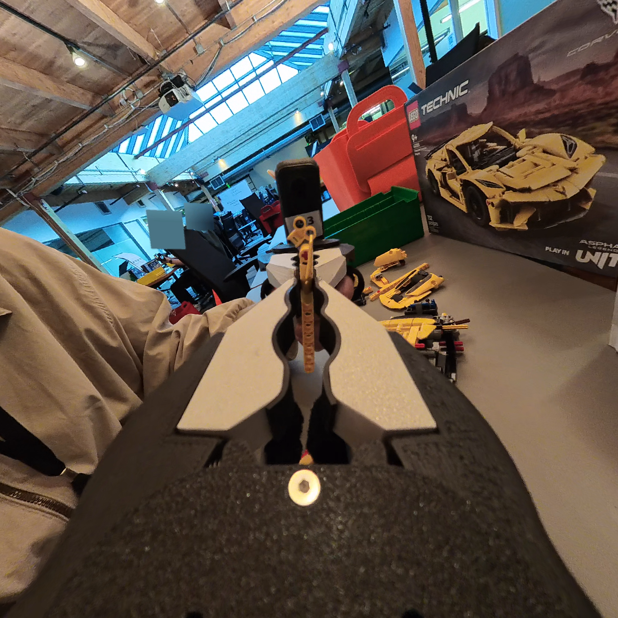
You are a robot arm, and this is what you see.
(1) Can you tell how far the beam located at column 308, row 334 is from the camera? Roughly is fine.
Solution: Approximately 15 cm.
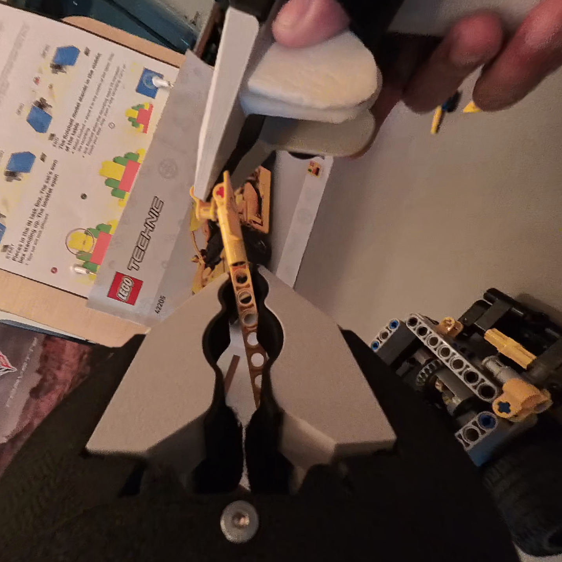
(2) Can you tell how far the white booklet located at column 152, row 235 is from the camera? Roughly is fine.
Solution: Approximately 29 cm.
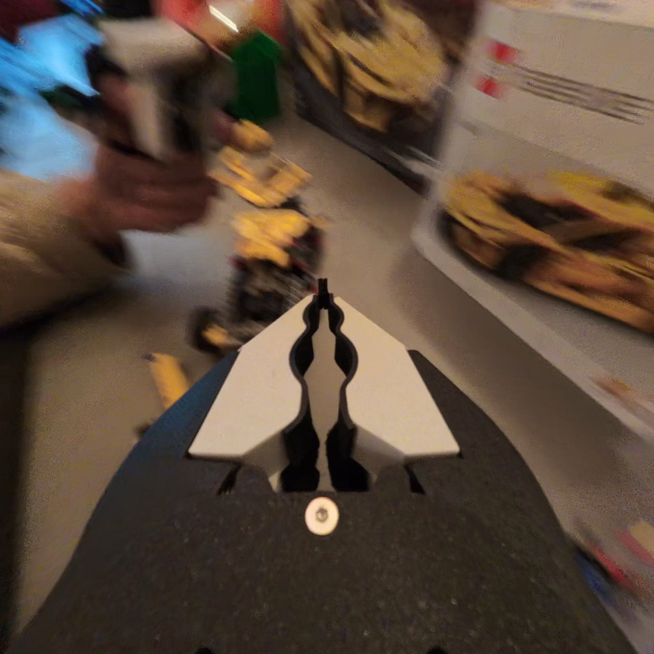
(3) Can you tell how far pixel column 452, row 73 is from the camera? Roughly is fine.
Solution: Approximately 28 cm.
